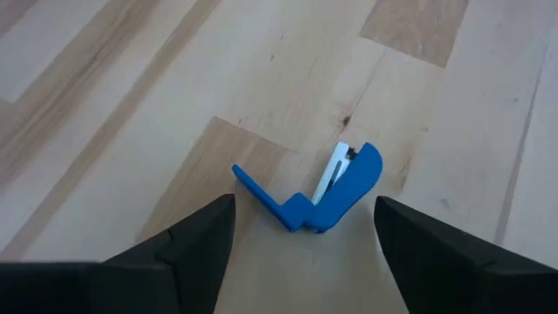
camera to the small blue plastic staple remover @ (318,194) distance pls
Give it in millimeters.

Approx. 106 millimeters.

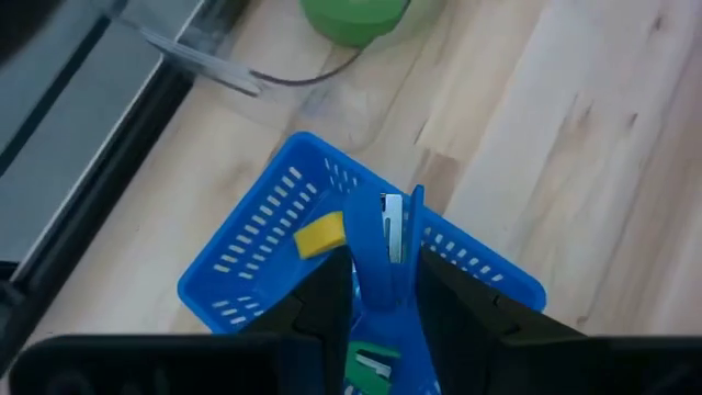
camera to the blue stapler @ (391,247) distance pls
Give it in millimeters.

Approx. 107 millimeters.

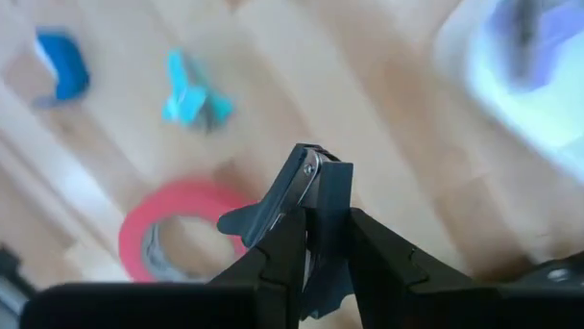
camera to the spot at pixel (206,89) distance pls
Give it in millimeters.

Approx. 208 millimeters.

